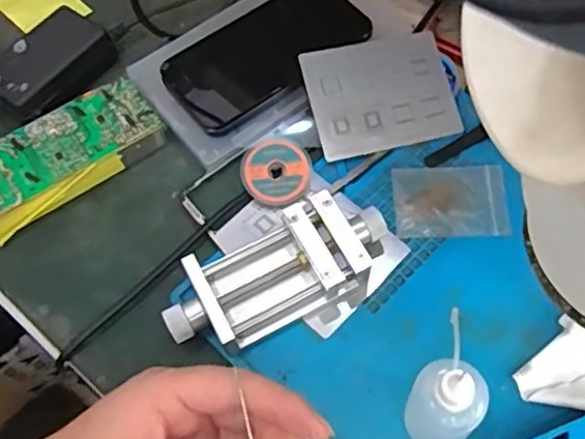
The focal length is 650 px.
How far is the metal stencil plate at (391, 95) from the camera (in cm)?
45.5
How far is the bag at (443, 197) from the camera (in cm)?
42.8
